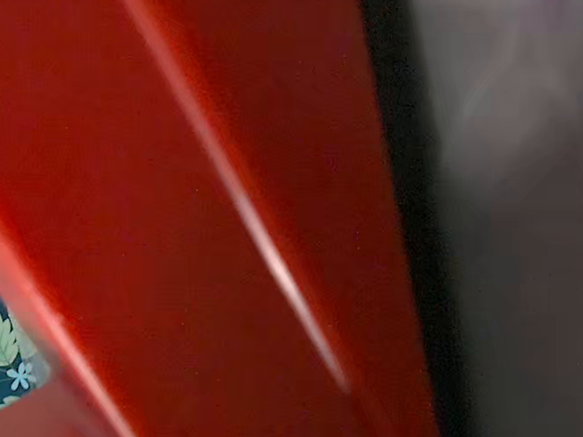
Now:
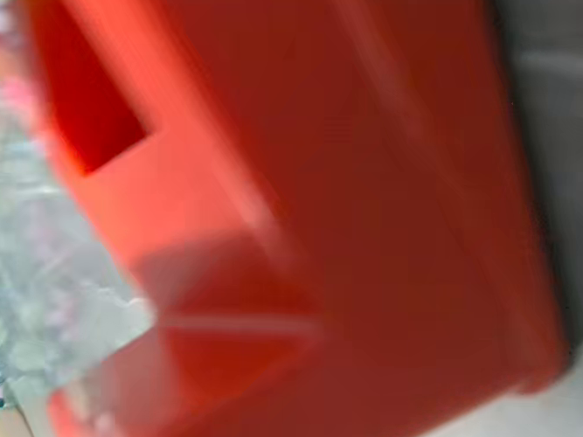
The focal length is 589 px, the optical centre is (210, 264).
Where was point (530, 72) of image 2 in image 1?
out of view
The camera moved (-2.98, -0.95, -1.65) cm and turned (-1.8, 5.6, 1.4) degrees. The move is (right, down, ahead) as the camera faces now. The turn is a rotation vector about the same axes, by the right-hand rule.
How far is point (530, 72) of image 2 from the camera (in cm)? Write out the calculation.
Match in image 1: out of view, so can't triangulate
Depth by eye ~ 8.5 cm
